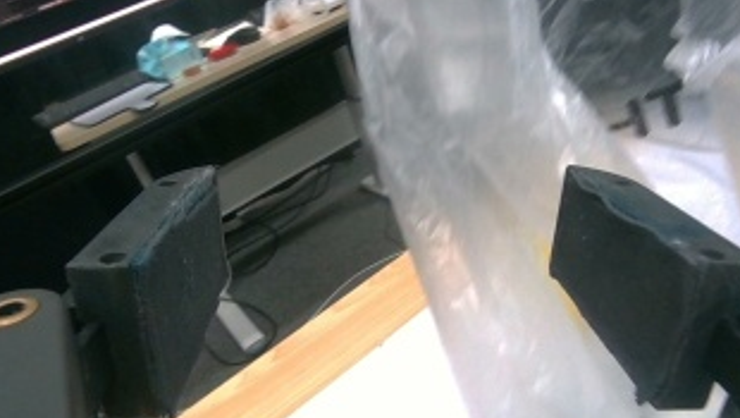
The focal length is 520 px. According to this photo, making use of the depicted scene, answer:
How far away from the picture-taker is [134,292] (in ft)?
0.24

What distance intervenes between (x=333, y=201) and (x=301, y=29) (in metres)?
0.91

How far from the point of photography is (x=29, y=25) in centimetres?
124.0

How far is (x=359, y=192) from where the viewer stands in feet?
6.77

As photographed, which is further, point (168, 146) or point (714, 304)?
point (168, 146)

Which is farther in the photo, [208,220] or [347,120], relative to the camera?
[347,120]

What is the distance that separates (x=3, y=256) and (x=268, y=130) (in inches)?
34.84

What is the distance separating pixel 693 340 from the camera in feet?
0.25

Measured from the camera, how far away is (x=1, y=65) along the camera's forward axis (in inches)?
48.25

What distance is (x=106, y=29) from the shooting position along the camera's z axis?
1338 mm

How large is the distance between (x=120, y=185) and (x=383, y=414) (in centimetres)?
134.8

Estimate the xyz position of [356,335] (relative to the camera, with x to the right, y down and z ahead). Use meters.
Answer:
(-0.012, 0.113, 0.456)

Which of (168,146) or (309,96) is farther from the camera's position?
(309,96)

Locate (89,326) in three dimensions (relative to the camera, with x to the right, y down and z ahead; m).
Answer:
(-0.041, 0.017, 0.073)

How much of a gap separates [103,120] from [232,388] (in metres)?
0.81

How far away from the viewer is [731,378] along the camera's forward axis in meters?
0.07

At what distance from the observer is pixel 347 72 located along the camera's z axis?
1.74 metres
